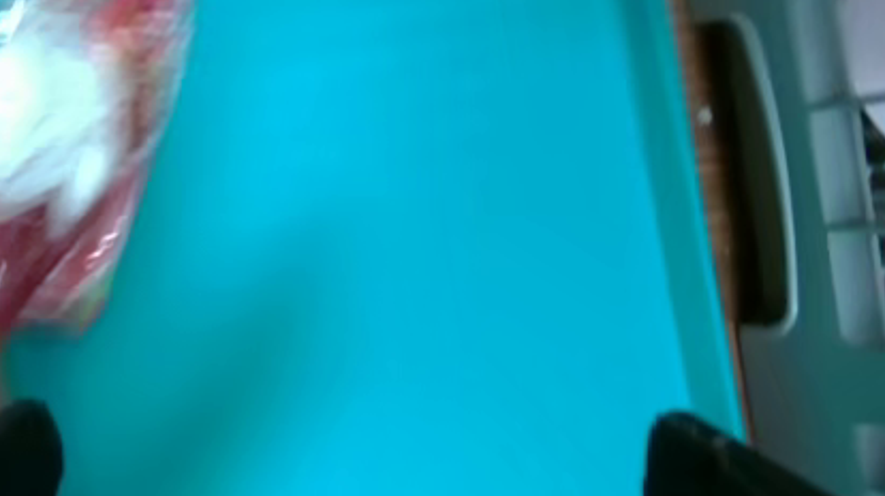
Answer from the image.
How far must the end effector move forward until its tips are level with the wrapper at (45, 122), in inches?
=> 5.7 in
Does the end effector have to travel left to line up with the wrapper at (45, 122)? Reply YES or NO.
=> YES
